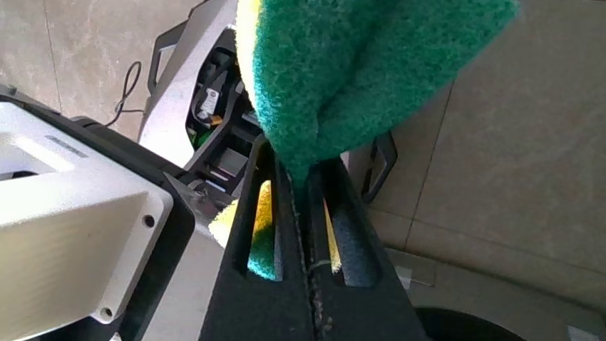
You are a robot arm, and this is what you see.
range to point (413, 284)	117.0 centimetres
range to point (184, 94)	101.1 centimetres
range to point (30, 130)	36.6 centimetres
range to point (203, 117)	104.7 centimetres
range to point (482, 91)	105.7 centimetres
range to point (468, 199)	117.6 centimetres
